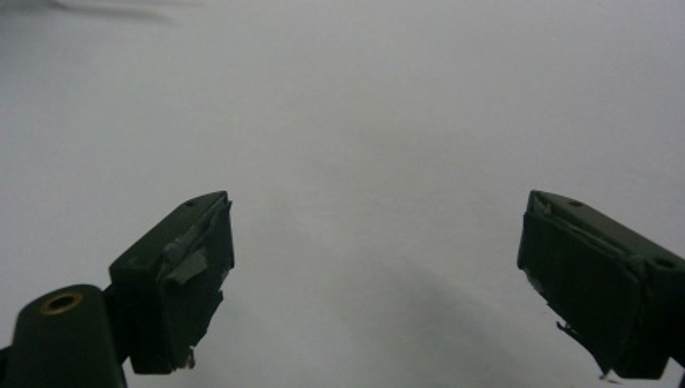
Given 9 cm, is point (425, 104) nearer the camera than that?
Nope

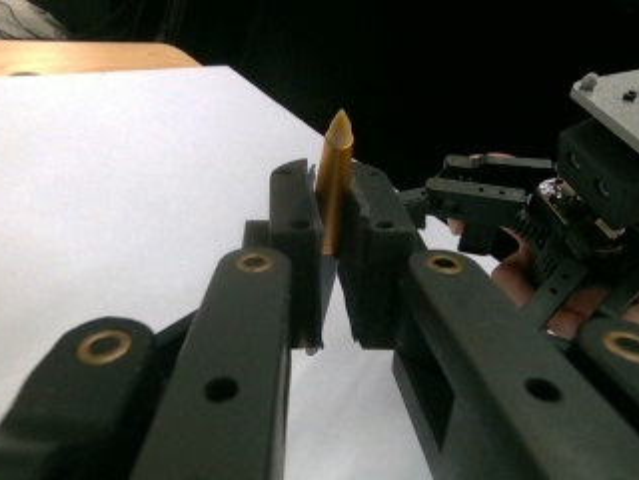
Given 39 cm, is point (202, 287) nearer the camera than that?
Yep

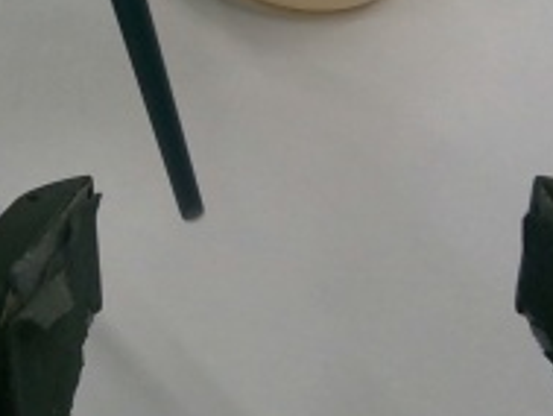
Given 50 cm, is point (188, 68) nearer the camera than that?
Yep

